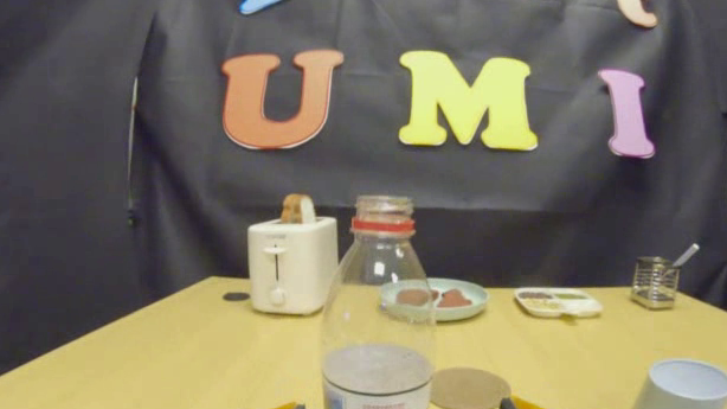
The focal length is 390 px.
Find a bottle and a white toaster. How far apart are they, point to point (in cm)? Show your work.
Bottle: pixel (380, 301), depth ≈ 18.7 cm
White toaster: pixel (290, 248), depth ≈ 59.1 cm
Gap across the image ≈ 16.8 cm
Depth gap = 59.1 − 18.7 = 40.4 cm
Total distance = √(gap across the image² + depth gap²) = √(16.8² + 40.4²) = 43.8 cm
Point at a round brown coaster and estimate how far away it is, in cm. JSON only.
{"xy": [469, 390], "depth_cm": 40.0}
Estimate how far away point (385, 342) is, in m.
0.186
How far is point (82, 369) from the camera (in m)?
0.355
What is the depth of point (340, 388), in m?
0.191
